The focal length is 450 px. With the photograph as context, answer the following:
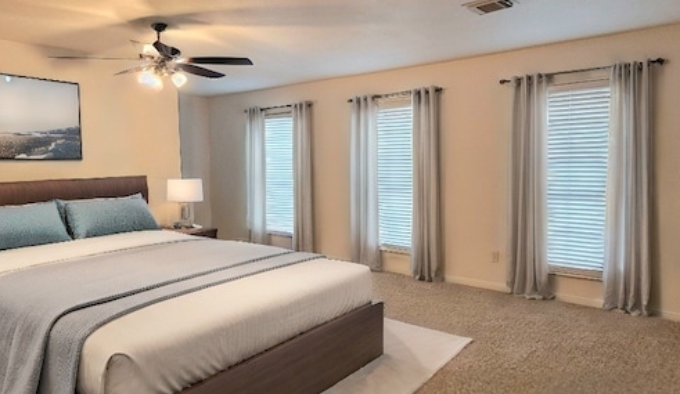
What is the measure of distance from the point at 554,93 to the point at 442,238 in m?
1.82

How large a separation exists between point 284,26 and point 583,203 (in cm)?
295

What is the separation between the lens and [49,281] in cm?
264

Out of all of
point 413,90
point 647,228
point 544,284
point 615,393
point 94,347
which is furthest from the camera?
point 413,90

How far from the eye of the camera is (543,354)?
9.72ft

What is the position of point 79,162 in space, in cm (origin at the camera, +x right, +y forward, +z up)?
(-245, 454, 33)

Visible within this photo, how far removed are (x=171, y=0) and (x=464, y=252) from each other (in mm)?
3427

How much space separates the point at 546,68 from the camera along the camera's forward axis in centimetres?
397

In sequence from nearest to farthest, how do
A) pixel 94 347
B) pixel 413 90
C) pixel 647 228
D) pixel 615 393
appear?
pixel 94 347 < pixel 615 393 < pixel 647 228 < pixel 413 90

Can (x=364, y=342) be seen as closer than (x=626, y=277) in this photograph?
Yes

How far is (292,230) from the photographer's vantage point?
6.24 metres

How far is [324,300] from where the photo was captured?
2643mm

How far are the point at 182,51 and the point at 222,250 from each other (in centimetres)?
204

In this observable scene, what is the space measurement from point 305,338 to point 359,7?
2146mm

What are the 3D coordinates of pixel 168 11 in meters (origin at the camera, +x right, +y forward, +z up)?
(-1.16, 3.19, 1.26)

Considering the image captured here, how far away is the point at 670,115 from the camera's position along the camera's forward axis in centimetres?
337

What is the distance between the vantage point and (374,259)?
5344 millimetres

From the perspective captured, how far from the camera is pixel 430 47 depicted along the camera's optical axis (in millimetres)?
4074

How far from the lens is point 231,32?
368 cm

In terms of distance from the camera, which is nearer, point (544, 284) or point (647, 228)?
point (647, 228)

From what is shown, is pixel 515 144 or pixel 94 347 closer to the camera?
pixel 94 347

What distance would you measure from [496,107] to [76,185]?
405 cm

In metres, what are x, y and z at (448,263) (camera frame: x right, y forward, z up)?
(1.17, 4.78, -0.71)
